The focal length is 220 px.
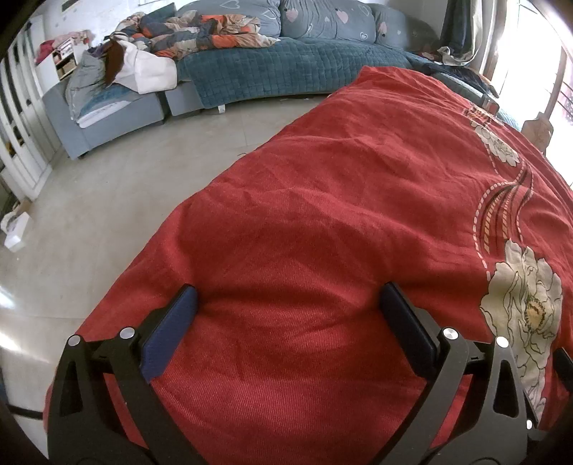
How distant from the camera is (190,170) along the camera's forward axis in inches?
37.71

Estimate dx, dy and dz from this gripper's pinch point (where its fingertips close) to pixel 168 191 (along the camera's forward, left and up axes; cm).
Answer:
(76.3, 53.7, 19.9)

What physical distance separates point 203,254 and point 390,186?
10.8 centimetres

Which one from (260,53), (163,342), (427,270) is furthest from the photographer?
(260,53)

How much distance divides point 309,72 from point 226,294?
141.6 centimetres

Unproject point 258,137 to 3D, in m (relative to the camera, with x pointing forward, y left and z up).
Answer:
(1.068, 0.146, 0.470)

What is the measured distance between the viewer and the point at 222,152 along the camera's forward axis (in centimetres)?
101.3

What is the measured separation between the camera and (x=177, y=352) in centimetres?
7.8

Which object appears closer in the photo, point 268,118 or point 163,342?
point 163,342

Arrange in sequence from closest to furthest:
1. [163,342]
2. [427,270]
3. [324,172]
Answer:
[163,342] < [427,270] < [324,172]

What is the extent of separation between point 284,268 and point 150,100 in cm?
148.6

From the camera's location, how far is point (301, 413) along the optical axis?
0.064m

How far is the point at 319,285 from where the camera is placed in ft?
0.298

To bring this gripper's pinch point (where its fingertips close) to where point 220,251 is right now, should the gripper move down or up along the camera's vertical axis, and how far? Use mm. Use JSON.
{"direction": "up", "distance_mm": 24}

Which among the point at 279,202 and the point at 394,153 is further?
the point at 394,153

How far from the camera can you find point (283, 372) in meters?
0.076

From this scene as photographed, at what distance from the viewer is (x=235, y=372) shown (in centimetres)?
7.6

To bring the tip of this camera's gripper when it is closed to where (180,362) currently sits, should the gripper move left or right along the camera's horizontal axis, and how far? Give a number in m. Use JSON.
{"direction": "left", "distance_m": 0.046}

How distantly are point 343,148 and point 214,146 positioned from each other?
41.92 inches

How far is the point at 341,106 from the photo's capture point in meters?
0.161

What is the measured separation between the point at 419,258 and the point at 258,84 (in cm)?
134.9

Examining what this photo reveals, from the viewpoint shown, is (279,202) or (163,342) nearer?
(163,342)

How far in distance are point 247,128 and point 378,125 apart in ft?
3.651

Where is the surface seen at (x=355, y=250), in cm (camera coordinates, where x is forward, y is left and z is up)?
(9.7, -3.1, -1.0)

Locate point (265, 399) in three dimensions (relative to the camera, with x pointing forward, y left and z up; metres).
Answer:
(0.068, 0.008, -0.068)

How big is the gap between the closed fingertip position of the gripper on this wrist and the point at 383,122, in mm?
143

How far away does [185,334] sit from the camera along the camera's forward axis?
0.277 ft
